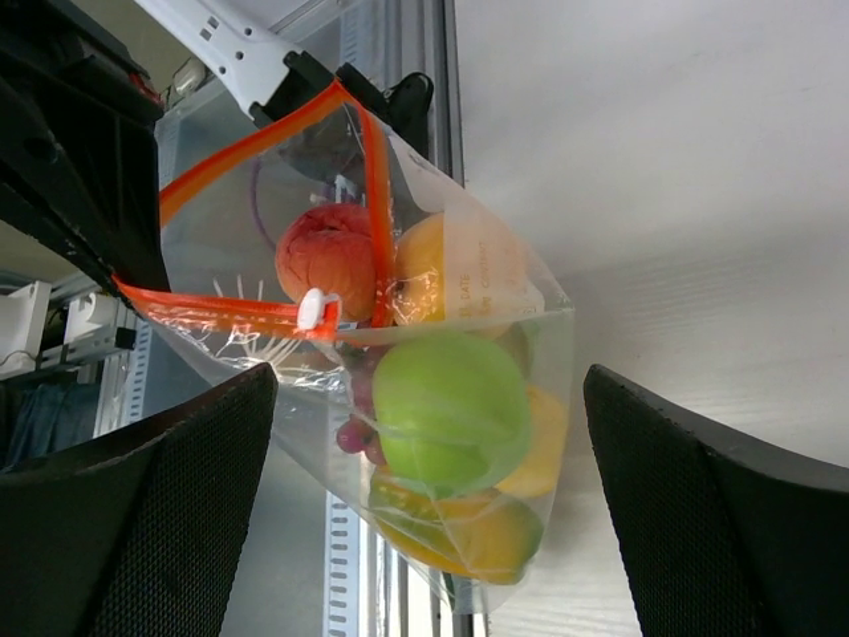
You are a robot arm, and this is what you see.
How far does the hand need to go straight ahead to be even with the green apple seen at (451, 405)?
3.1 centimeters.
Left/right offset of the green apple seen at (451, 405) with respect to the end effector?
Right 1.0 centimeters.
